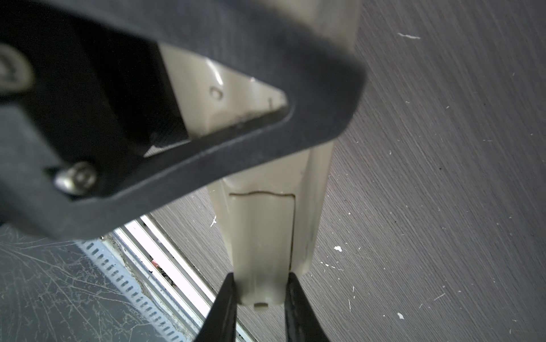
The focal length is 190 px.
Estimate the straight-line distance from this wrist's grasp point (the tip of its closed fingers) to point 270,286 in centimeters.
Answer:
1.0

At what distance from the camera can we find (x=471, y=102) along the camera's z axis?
206mm

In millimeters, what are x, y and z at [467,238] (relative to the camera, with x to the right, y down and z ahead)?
(261, 77, 240)

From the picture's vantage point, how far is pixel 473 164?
0.220 m

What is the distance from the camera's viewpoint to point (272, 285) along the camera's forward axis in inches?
3.39

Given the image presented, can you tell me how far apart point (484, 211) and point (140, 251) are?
0.465m

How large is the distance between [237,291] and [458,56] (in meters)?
0.292

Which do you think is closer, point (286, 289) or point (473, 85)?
point (286, 289)

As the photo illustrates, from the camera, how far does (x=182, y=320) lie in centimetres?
31.4

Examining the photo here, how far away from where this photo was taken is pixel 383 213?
244 millimetres

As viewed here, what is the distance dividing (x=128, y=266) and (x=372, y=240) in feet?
1.186

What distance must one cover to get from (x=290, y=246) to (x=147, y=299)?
0.346 meters

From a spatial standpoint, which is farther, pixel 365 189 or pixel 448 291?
pixel 448 291

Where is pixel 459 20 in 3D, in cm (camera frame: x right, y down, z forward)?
(19.9, -14.2, 19.1)

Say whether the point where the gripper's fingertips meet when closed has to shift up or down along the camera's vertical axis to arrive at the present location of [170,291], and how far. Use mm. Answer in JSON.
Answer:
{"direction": "down", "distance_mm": 127}

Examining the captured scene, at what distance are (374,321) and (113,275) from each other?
1.344 feet

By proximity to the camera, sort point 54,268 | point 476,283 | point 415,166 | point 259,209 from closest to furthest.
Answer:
point 259,209, point 415,166, point 476,283, point 54,268

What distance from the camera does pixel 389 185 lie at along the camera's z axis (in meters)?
0.235

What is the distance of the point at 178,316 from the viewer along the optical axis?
313 mm

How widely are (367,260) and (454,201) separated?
0.404 feet

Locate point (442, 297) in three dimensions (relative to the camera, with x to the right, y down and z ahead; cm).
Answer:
(25.1, 16.1, 26.3)

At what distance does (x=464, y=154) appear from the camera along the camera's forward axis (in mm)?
218

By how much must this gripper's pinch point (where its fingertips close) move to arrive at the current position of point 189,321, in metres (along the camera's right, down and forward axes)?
(-0.115, 0.177, 0.219)

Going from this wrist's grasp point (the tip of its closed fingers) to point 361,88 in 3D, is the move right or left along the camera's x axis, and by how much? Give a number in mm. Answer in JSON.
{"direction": "right", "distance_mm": 21}

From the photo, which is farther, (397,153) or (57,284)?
(57,284)

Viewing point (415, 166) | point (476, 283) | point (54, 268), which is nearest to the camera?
point (415, 166)

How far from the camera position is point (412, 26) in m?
0.195
